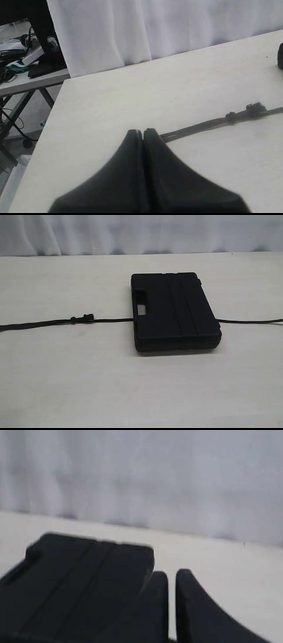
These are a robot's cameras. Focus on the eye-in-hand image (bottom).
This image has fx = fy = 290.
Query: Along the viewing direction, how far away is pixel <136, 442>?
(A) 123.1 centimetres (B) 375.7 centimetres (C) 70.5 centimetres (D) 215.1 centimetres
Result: C
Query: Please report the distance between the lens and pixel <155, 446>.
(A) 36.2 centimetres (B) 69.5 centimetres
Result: B
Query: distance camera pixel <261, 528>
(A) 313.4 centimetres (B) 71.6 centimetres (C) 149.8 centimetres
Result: B
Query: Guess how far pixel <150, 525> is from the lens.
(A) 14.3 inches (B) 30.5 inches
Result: B
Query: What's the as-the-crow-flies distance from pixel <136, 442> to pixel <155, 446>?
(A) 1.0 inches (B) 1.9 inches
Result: B
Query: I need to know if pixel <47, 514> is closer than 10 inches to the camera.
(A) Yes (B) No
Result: B
